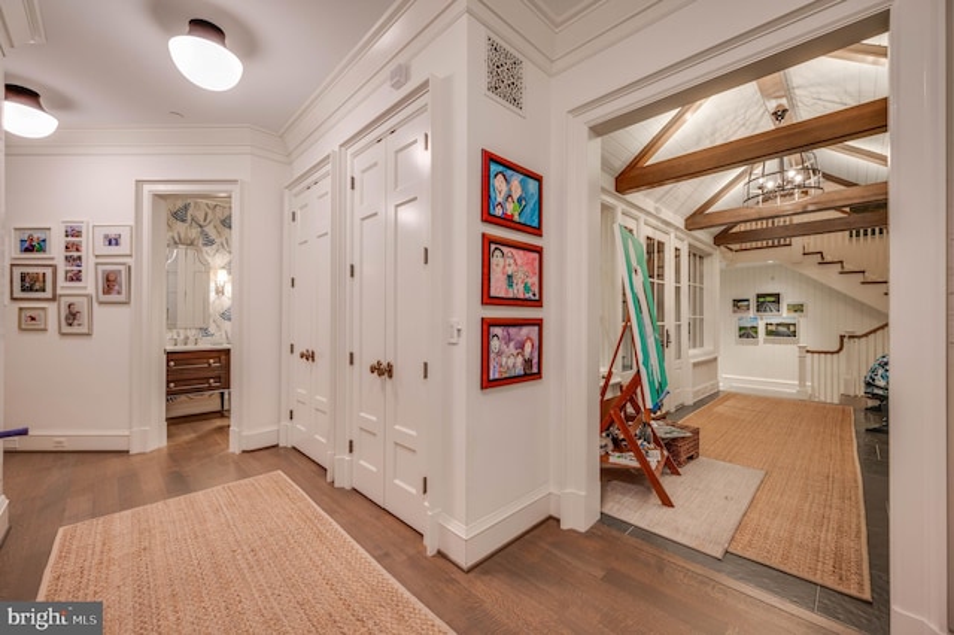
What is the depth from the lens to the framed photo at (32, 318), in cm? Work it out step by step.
Edges: (17, 318), (47, 318)
True size parallel to the image plane ≈ 28.4 cm
Size in the image = 47 − 17 = 30 px
Focal length ≈ 390 px
Distance = focal length × true size / size in the image = 390 × 28.4 / 30 = 369.2 cm
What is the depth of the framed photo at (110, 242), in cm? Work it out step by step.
Edges: (93, 240), (131, 240)
True size parallel to the image plane ≈ 37.0 cm
Size in the image = 131 − 93 = 38 px
Distance = focal length × true size / size in the image = 390 × 37.0 / 38 = 379.7 cm
